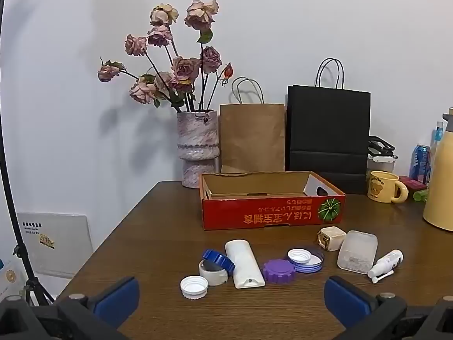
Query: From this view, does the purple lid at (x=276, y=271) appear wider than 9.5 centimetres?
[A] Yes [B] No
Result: B
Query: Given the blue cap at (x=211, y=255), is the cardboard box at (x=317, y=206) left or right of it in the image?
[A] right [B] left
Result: A
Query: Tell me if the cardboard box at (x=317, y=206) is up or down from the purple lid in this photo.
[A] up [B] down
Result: A
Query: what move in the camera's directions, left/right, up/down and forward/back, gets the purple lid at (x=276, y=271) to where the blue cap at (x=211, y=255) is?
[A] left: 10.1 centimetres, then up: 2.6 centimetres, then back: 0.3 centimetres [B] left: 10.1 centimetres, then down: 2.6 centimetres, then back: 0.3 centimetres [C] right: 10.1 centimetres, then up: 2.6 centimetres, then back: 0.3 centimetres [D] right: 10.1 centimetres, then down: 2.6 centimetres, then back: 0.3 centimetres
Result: A
